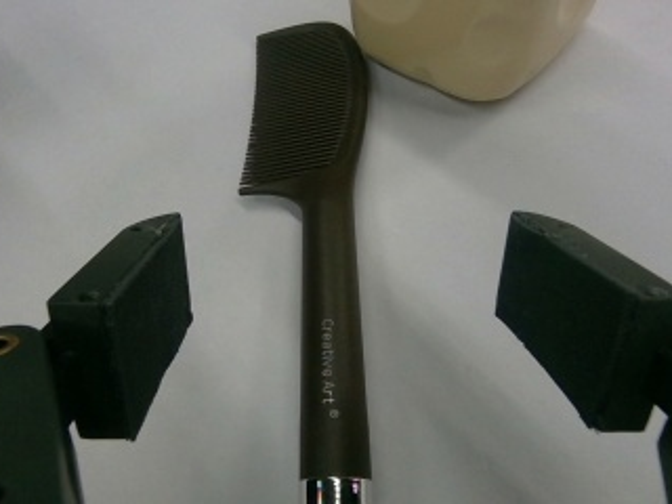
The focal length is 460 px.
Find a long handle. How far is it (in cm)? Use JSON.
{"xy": [337, 456], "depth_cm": 11.4}
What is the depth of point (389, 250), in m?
0.16
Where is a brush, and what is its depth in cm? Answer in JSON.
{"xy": [311, 89], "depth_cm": 20.4}
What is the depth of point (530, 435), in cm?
12.7
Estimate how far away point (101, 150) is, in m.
0.21
